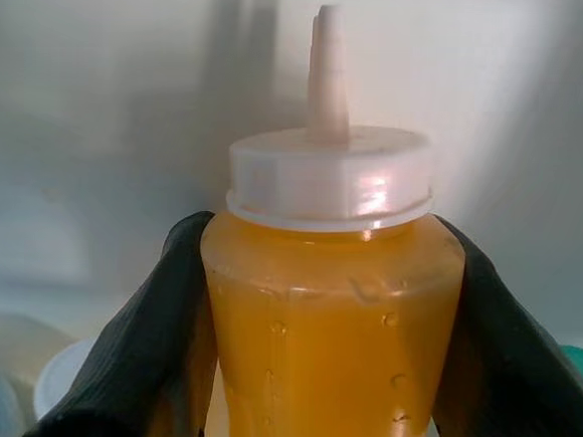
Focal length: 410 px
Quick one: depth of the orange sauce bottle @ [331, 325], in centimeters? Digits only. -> 6.0
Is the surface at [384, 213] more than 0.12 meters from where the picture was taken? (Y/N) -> N.
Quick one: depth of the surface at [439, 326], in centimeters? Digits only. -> 6.3
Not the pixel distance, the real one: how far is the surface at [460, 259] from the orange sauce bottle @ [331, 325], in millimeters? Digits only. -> 23
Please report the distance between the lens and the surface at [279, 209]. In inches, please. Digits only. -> 2.6
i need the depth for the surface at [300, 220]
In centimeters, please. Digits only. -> 6.4
